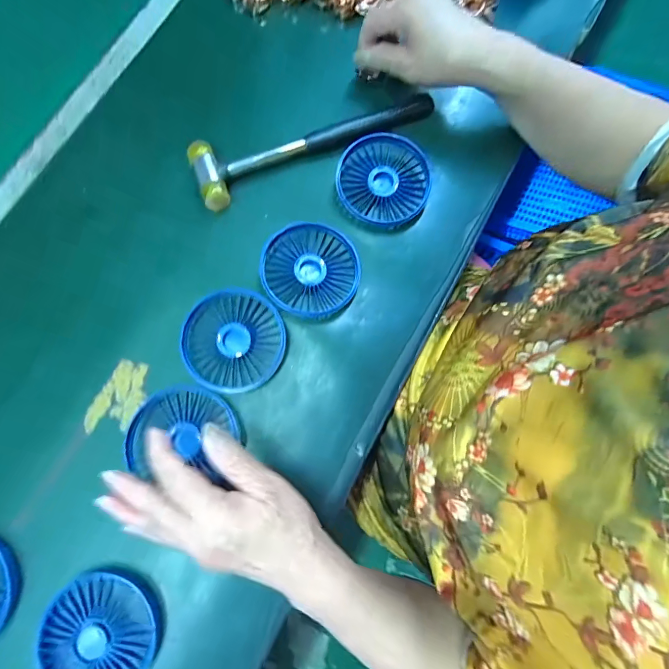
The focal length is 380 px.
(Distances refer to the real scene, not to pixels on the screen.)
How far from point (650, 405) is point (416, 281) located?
0.23m

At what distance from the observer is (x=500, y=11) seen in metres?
0.42

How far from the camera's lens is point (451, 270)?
0.37 metres

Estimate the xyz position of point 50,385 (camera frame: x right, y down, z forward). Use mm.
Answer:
(-261, 47, 336)

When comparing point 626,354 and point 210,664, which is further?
point 210,664

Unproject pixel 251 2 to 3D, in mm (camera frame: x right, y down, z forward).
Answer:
(-89, -354, 405)

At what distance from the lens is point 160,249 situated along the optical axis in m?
0.37

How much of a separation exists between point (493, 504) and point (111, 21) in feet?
2.61

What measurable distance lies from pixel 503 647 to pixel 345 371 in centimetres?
21.0

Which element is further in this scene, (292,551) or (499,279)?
(499,279)

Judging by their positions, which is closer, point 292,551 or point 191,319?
point 292,551

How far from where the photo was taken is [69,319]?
1.162 ft

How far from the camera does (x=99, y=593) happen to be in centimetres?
28.1

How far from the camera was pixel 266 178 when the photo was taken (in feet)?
1.17

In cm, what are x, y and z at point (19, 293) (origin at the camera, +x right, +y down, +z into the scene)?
(-30.1, -3.9, 35.0)

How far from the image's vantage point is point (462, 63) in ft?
1.06

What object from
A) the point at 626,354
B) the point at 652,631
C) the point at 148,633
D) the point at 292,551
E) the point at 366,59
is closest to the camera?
the point at 652,631

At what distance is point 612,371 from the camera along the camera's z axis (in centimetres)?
17.8

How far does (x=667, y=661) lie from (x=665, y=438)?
0.255ft

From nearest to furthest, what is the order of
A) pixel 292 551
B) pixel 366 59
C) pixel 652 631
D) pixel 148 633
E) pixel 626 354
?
pixel 652 631
pixel 626 354
pixel 292 551
pixel 148 633
pixel 366 59

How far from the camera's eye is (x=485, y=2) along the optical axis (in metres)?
0.41

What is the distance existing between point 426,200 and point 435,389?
0.643 feet

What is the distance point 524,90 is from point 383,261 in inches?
7.21
